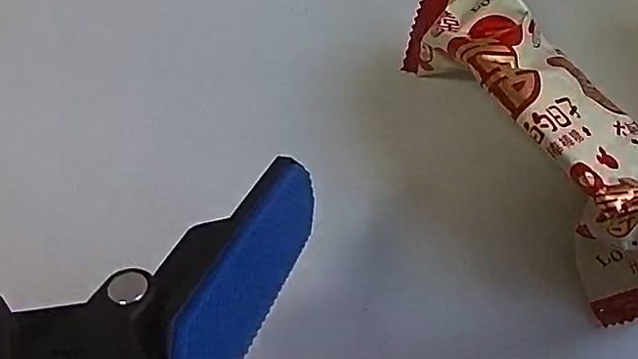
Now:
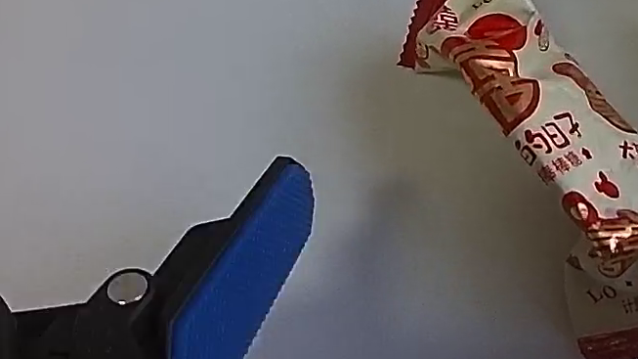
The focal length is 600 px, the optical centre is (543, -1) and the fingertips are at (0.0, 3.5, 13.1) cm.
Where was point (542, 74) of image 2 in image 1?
[540, 66]
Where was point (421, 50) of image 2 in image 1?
[426, 53]
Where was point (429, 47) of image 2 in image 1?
[434, 49]
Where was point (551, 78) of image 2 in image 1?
[548, 69]
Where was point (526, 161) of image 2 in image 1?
[534, 140]
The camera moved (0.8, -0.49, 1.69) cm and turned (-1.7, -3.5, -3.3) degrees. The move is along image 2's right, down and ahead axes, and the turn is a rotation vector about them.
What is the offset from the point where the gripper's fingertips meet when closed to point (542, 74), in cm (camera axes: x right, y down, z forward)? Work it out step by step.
Same point in image 1: (540, 66)
Lens distortion: small
With the camera's turn undone = (540, 66) rotated by (1.7, 3.5, 3.3) degrees = (573, 49)
Shift in x = 573 - 542 = 31 px
Pixels from centre = 573 - 543 = 30 px
Depth = (focal length * move right - pixels from centre * move ahead) / shift = (600 * 0.8 - 30 * 1.69) / 31 = (480 - 50.7) / 31 = 429.3 / 31 = 13.8 cm
Right of the camera = (x - centre x) * depth / focal length = (542 - 543) * 13.8 / 600 = 0.0 cm
Down from the camera = (y - centre y) * depth / focal length = (74 - (-1)) * 13.8 / 600 = 1.7 cm
From the fingertips = (right, down, depth) - fingertips = (0.0, 1.7, 13.8) - (0.0, 3.5, 13.1) = (0.0, -1.8, 0.7) cm
Would closing now pinch that exact spot? maybe
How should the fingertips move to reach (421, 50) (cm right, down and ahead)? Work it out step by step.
Same point in image 1: (426, 53)
Lens distortion: small
With the camera's turn undone = (426, 53) rotated by (1.7, 3.5, 3.3) degrees = (461, 29)
Shift in x = 461 - 421 = 40 px
Pixels from centre = 461 - 543 = -82 px
Depth = (focal length * move right - pixels from centre * move ahead) / shift = (600 * 0.8 - (-82) * 1.69) / 40 = (480 - (-138.58)) / 40 = 618.58 / 40 = 15.5 cm
Right of the camera = (x - centre x) * depth / focal length = (421 - 543) * 15.5 / 600 = -3.2 cm
Down from the camera = (y - centre y) * depth / focal length = (50 - (-1)) * 15.5 / 600 = 1.3 cm
From the fingertips = (right, down, depth) - fingertips = (-3.2, 1.3, 15.5) - (0.0, 3.5, 13.1) = (-3.2, -2.2, 2.4) cm
Would closing now pinch that exact spot? no
